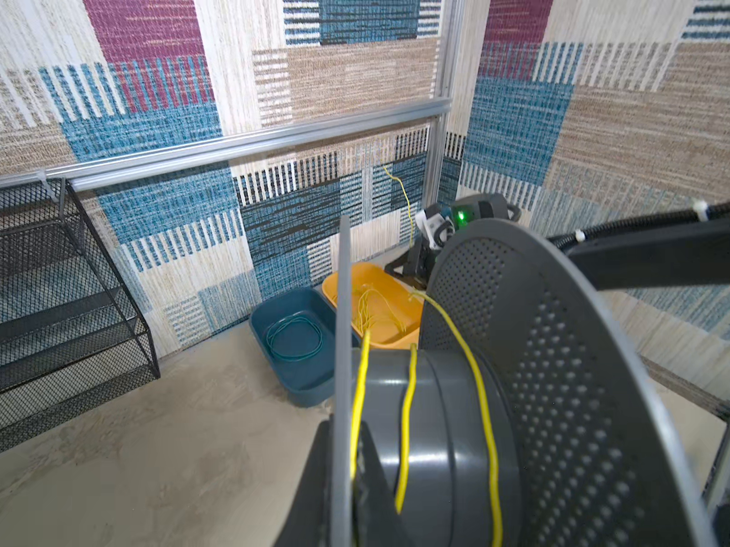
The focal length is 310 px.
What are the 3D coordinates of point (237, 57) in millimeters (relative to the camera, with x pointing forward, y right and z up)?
(485, -211, 335)

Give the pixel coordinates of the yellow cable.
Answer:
[405, 416]

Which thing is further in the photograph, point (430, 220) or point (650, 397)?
point (430, 220)

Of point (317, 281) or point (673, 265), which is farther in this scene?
point (317, 281)

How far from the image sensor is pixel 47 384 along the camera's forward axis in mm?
511

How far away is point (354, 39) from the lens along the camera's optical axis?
0.594 metres

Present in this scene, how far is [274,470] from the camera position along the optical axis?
482mm

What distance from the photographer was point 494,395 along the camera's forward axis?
120mm

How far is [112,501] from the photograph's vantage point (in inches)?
17.39

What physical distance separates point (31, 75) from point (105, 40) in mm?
97

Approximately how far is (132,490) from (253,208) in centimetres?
49.1

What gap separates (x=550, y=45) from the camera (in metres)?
0.592

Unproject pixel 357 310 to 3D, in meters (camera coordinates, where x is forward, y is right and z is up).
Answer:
(0.745, -0.022, -0.081)

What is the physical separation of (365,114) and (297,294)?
398 mm

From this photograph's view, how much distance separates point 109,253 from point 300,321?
1.259 feet

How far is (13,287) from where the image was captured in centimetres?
44.3

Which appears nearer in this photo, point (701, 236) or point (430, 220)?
point (701, 236)

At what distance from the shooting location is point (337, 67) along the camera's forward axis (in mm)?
603
